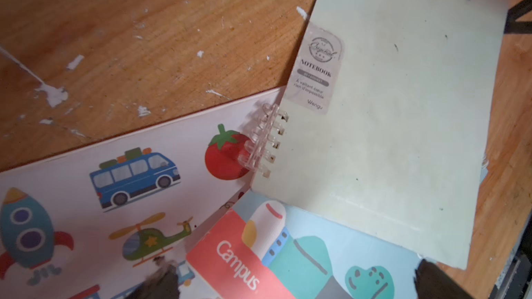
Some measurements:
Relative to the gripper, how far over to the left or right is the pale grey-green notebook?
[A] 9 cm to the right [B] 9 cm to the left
[A]

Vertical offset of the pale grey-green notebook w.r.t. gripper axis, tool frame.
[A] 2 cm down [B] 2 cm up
[B]

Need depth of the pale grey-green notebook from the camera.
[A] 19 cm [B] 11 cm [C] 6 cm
[A]

